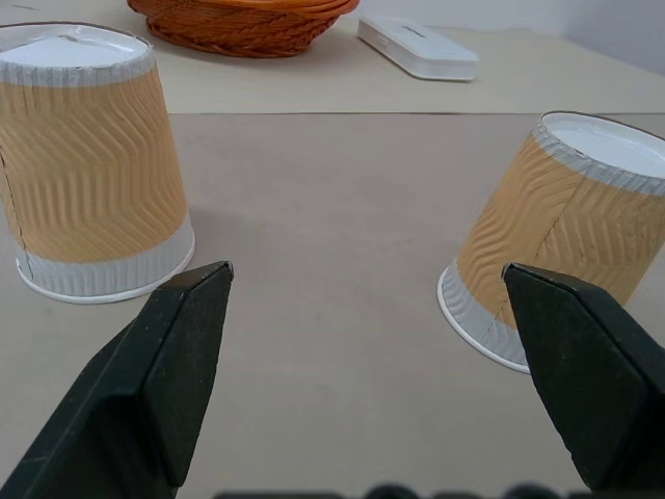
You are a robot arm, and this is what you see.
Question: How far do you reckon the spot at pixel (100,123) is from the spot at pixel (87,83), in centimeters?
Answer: 1.3 centimeters.

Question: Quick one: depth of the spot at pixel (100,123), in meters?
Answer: 0.138 meters.

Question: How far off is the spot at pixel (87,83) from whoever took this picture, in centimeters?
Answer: 13.1 centimeters.

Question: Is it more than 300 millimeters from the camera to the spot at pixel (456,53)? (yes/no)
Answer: Yes.

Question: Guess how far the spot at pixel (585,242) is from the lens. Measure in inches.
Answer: 5.6 inches.

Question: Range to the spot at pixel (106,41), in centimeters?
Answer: 15.4 centimeters.

